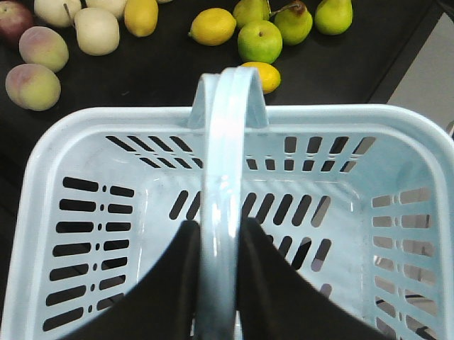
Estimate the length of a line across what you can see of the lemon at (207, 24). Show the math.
Real size ≈ 7.4 cm
Endpoints: (193, 20), (232, 32)
Size in the image = √((232 - 193)² + (32 - 20)²) = 41 px
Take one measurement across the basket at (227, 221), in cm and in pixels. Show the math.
Real size ≈ 9.0 cm
Endpoints: (227, 69), (227, 326)
Size in the image = 326 - 69 = 257 px
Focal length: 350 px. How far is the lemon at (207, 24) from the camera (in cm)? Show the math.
Depth = focal length × real size / size in the image = 350 × 7.4 / 41 = 63.2 cm
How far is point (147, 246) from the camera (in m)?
0.35
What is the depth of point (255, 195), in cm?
34.8
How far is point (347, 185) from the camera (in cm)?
32.5
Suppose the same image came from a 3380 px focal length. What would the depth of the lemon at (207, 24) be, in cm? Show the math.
Depth = focal length × real size / size in the image = 3380 × 7.4 / 41 = 610.0 cm
